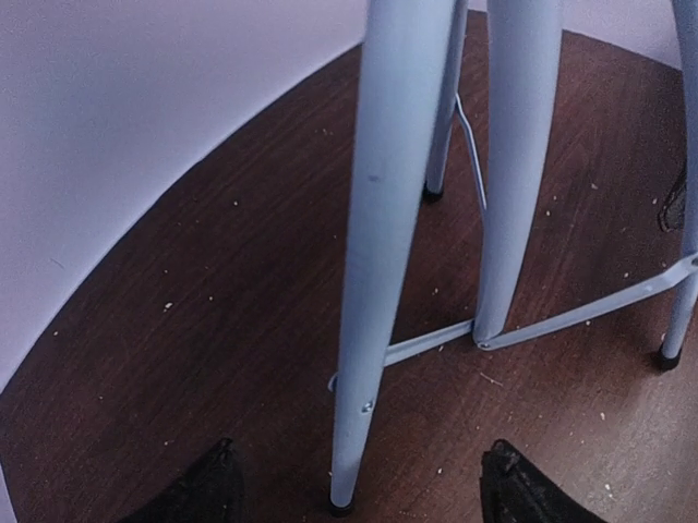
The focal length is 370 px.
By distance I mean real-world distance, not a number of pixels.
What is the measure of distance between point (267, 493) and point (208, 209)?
0.317 metres

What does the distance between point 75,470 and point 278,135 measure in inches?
18.59

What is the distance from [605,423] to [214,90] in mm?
587

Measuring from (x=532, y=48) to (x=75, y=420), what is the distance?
18.97 inches

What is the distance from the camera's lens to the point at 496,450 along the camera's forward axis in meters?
0.088

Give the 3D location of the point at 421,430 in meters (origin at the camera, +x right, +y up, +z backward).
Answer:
(0.043, -0.109, -0.234)

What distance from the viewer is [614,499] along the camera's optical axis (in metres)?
0.172

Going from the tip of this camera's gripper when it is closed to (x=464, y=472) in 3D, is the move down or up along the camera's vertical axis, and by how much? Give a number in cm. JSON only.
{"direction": "down", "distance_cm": 7.9}

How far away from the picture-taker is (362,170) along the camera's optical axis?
64 mm

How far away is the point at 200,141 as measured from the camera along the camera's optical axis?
1.576 feet

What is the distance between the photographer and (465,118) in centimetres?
37.4

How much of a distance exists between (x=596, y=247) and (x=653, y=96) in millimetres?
317

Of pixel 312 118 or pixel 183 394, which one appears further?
pixel 312 118

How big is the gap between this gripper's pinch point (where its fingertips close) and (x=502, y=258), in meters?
0.115

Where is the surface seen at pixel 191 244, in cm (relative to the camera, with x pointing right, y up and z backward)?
(-18.9, 3.1, -38.6)

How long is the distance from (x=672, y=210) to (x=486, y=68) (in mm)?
391

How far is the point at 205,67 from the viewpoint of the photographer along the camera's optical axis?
429mm

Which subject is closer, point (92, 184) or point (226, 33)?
point (92, 184)

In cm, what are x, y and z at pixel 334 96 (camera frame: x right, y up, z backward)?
(-3.4, 25.0, -48.2)

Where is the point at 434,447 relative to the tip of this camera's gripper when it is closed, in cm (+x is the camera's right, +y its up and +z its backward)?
(5.0, -6.5, -13.3)

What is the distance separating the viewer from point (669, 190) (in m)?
0.280

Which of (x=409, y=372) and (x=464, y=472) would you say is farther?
(x=409, y=372)

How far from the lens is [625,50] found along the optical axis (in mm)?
428

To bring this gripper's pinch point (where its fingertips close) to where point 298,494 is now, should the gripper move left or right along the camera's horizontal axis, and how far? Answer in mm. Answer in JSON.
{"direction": "left", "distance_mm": 44}

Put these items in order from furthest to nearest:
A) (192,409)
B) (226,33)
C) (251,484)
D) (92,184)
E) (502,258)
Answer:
(226,33)
(92,184)
(192,409)
(251,484)
(502,258)

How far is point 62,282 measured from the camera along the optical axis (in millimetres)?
406

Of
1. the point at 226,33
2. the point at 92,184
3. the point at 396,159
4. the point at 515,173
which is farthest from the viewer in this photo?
the point at 226,33
